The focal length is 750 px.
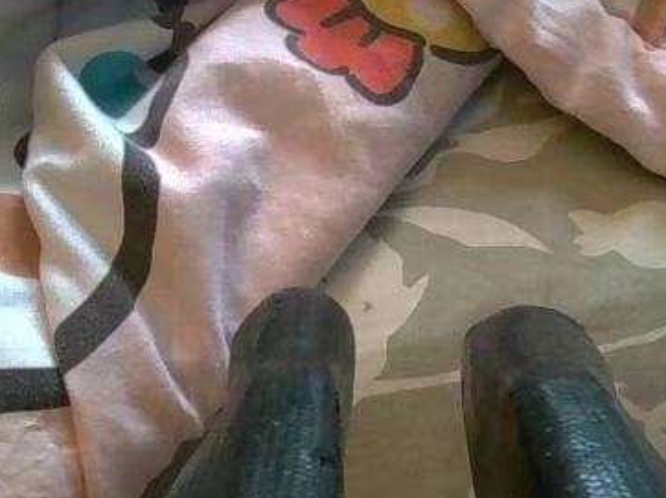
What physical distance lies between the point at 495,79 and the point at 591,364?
19.1cm

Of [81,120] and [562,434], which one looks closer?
[562,434]

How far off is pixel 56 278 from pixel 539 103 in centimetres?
16.1

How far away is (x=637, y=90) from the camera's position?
22.4cm

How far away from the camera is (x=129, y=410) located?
184mm

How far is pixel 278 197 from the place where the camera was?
0.210m

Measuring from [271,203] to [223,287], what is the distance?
0.092 feet

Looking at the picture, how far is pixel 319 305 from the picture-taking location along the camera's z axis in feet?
0.321

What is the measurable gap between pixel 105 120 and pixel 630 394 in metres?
0.169

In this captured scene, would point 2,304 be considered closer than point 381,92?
Yes

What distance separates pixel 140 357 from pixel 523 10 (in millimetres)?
150

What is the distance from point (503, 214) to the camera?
0.759 ft

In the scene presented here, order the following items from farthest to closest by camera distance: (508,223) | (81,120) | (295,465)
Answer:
(508,223)
(81,120)
(295,465)

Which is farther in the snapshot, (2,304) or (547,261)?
(547,261)

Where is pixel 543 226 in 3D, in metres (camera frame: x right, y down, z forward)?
(0.065, -0.007, 0.228)

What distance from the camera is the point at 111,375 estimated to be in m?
0.183

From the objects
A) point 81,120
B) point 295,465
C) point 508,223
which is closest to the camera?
point 295,465

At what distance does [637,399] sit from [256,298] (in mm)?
115

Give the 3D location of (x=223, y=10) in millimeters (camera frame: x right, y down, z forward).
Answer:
(-35, -75, 237)

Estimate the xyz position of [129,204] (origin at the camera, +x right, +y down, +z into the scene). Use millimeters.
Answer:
(-54, -11, 196)

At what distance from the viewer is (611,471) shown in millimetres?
59

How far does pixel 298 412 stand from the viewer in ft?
0.224

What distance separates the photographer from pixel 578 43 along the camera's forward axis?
22.7 cm
